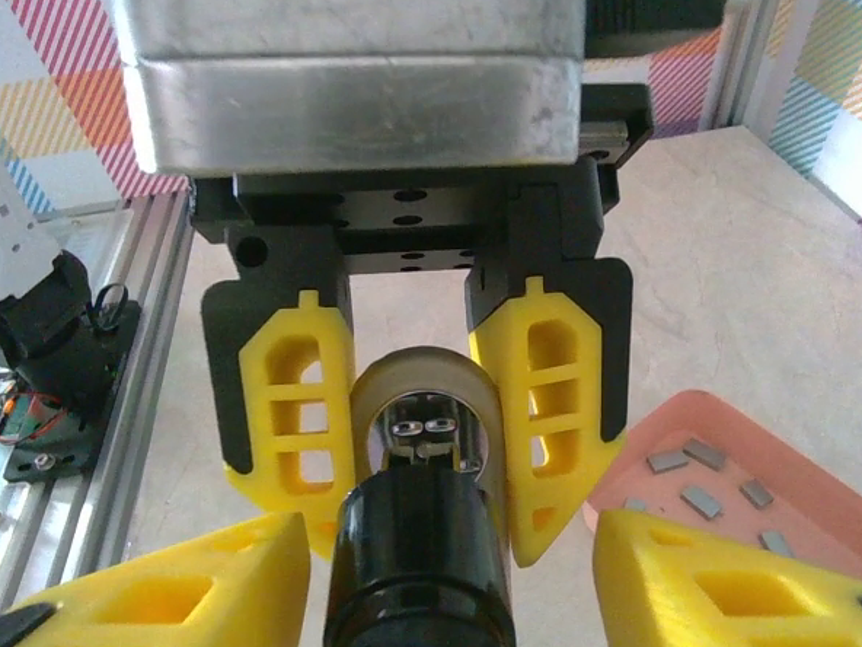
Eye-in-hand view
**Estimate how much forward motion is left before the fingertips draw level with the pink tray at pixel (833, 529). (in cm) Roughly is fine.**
20 centimetres

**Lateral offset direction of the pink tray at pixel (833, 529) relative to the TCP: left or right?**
Right

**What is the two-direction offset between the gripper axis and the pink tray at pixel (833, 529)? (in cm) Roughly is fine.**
Right 25 centimetres / down 21 centimetres

